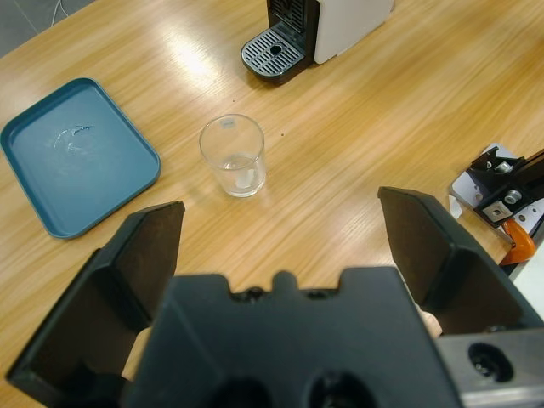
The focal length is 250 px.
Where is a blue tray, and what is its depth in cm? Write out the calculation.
Pixel: (80, 161)
Edges: (26, 192), (127, 119)
Size in pixels = sqrt((127 - 26)**2 + (192 - 119)**2) = 125 px
Physical size ~ 17.4 cm
Depth = focal length * physical size / size in pixels = 250 * 17.4 / 125 = 34.8 cm
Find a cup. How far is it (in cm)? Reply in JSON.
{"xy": [246, 176], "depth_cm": 30.2}
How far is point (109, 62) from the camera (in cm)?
42.0
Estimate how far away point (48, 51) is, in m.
0.431
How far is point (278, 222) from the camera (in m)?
0.338
